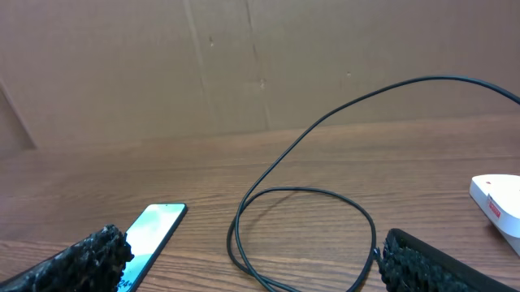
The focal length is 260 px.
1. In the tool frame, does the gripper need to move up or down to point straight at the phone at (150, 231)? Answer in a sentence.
In the gripper frame, the vertical direction toward the phone at (150, 231) is down.
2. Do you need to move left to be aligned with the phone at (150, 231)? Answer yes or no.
yes
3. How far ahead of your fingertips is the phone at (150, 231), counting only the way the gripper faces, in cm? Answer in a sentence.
The phone at (150, 231) lies ahead of the gripper tips, along the gripper axis, by 22.1 centimetres.
